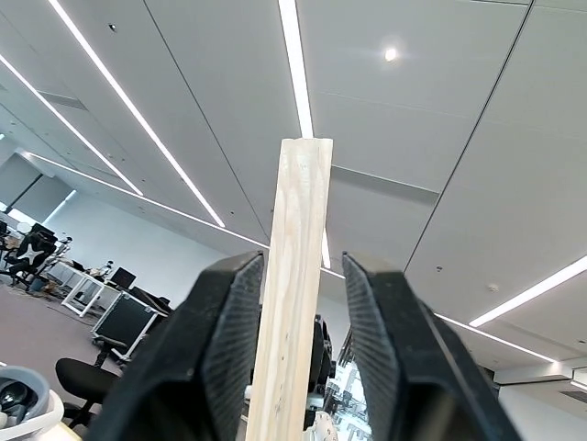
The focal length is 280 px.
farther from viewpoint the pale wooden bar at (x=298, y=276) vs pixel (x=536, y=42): pixel (x=536, y=42)
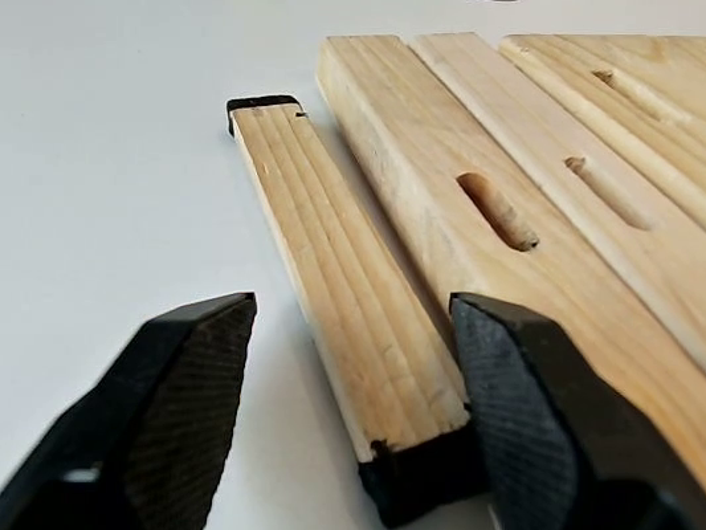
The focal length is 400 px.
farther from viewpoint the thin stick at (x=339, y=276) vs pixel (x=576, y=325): the thin stick at (x=339, y=276)
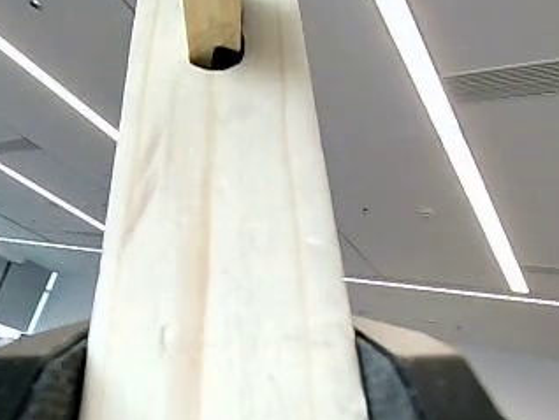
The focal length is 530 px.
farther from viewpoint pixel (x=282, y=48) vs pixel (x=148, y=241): pixel (x=282, y=48)
